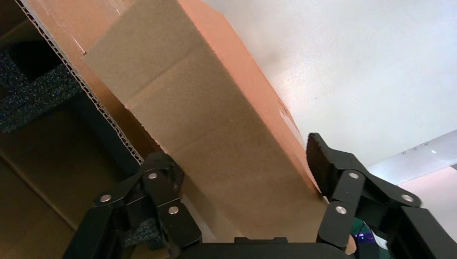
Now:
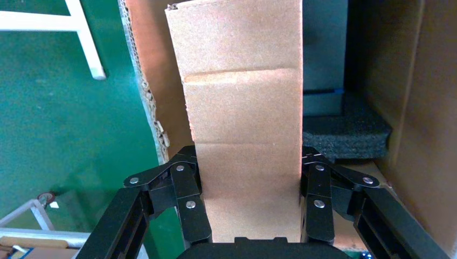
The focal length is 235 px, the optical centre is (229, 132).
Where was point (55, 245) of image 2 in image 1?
out of view
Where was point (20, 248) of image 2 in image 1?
out of view
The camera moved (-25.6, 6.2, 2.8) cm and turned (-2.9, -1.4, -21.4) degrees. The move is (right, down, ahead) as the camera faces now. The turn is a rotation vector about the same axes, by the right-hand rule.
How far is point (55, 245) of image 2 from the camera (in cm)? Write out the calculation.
Match in image 1: out of view, so can't triangulate
Depth ~ 110.0 cm
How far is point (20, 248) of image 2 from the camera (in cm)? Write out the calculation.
Match in image 1: out of view, so can't triangulate
Depth ~ 109.5 cm
